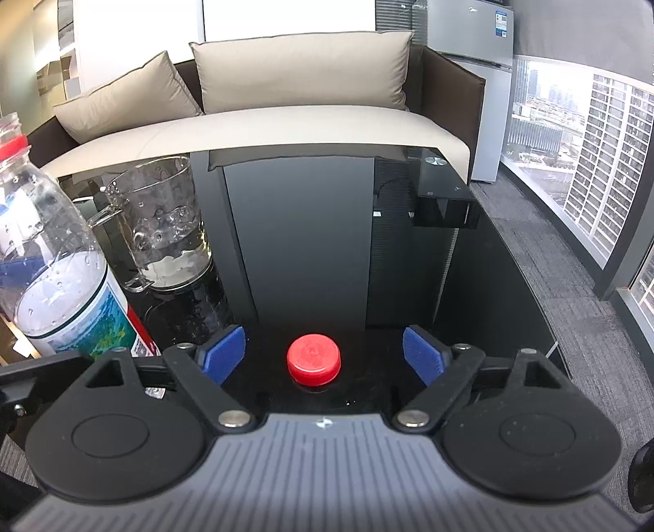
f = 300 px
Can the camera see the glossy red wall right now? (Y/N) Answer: N
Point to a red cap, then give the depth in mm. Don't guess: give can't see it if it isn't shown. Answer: (314, 364), 180 millimetres
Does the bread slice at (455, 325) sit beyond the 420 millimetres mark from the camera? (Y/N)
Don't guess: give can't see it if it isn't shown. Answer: can't see it
